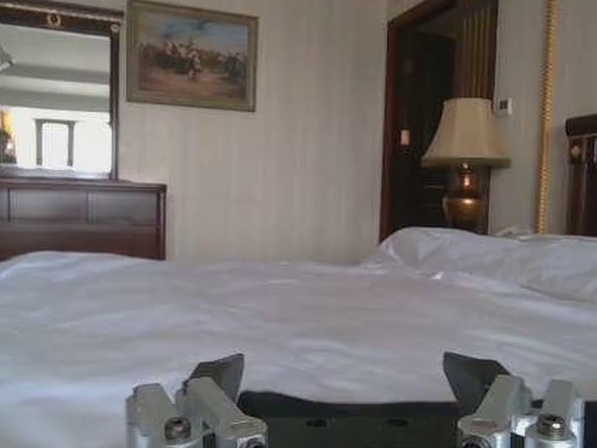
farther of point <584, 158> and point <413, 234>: point <584, 158>
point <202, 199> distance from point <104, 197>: 0.76 m
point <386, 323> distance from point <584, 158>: 1.86 m
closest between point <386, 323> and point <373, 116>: point <386, 323>
